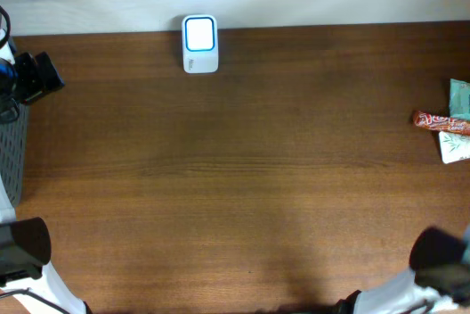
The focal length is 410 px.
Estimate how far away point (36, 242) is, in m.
0.498
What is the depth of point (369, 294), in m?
0.661
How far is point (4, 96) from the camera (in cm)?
59.4
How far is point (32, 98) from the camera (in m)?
0.634
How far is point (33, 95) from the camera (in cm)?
63.0
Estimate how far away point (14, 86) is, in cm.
59.4
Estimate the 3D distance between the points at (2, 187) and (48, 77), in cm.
23.4
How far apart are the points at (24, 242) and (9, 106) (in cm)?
25.5
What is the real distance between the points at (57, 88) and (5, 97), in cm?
8.1
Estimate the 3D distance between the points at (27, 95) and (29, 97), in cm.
0.7
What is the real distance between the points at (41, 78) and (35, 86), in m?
0.016
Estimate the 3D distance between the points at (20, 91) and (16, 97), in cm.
1.2
